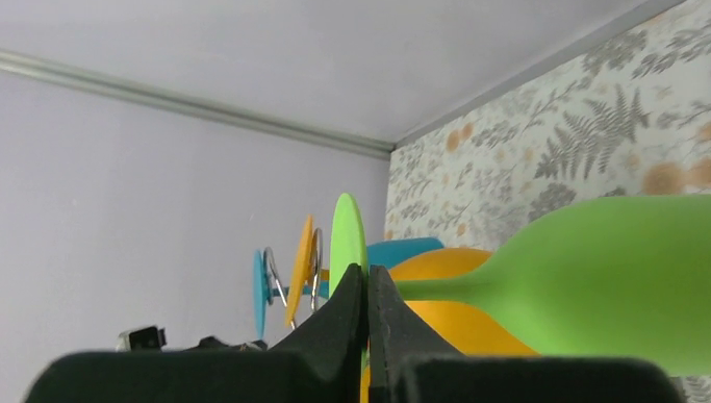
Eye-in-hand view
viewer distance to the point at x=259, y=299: 385 mm
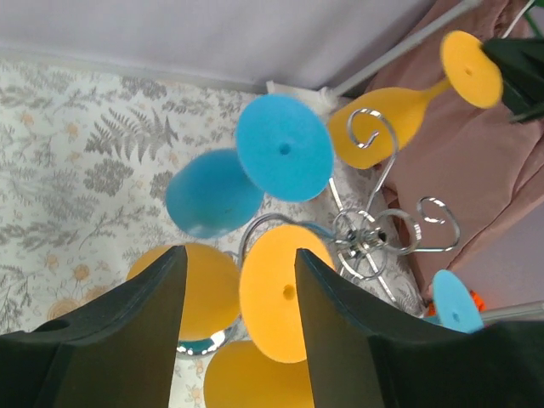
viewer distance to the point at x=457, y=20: 674 mm
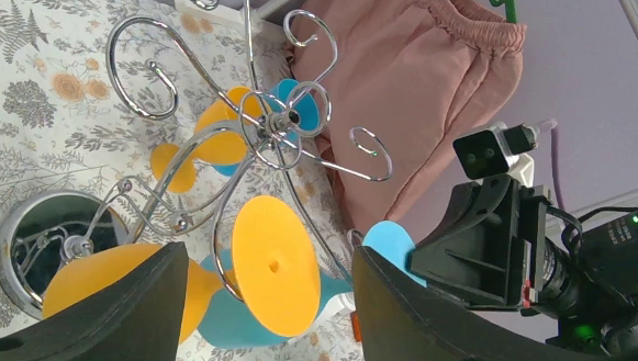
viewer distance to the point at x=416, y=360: 84 mm
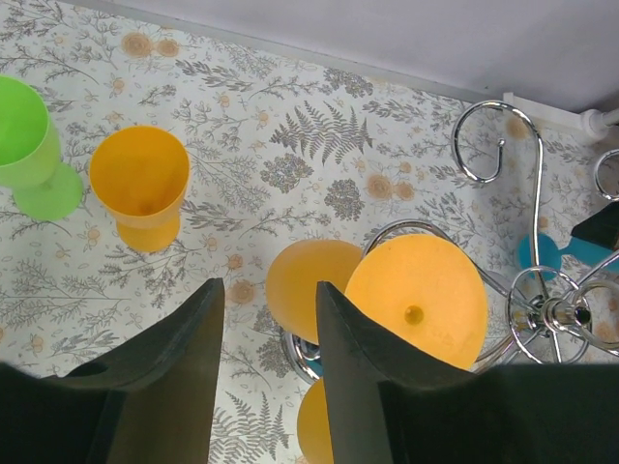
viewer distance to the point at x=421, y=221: 619 mm
